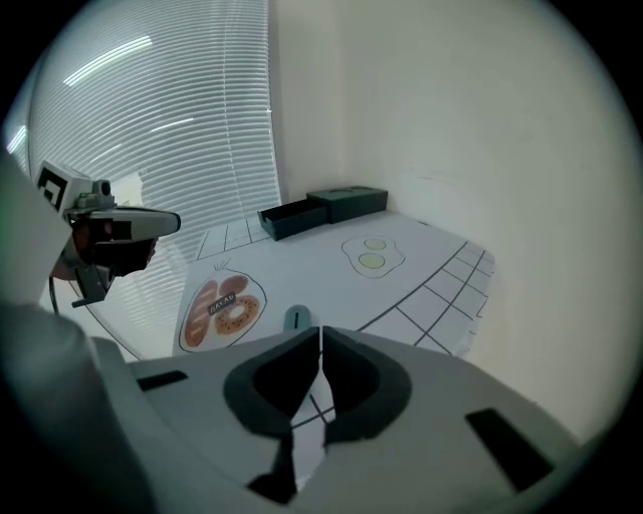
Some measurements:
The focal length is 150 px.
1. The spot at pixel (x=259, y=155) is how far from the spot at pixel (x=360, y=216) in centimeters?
41.9
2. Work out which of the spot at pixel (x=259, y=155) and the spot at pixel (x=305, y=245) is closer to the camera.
spot at pixel (x=305, y=245)
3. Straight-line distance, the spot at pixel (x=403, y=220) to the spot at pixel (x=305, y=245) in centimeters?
29.9
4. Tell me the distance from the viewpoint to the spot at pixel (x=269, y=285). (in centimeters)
22.5
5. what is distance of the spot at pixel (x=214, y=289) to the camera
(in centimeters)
21.9
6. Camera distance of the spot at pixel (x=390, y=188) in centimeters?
45.7
